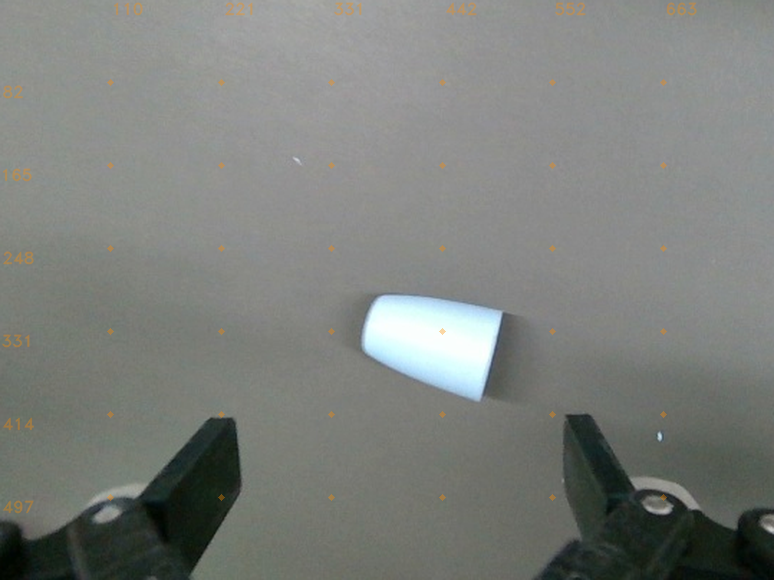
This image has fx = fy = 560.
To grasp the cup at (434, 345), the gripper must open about 7cm.
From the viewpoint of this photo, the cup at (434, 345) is 44cm away.
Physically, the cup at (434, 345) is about 11cm in length.
